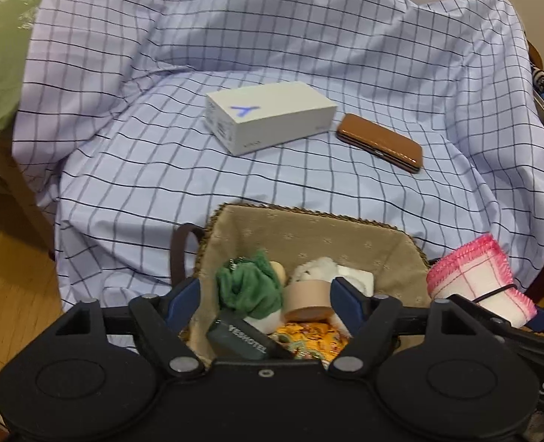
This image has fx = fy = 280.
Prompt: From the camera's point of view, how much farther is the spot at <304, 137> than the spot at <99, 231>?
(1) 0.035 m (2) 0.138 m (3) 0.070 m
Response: 2

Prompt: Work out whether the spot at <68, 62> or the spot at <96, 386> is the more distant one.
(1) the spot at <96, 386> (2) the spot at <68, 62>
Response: 2

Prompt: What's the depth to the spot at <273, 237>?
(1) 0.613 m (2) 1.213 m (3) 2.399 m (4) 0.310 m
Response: 4

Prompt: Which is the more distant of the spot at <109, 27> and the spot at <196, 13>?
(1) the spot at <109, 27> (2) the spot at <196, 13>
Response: 2

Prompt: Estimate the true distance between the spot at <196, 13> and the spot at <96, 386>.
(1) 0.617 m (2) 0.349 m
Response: 1

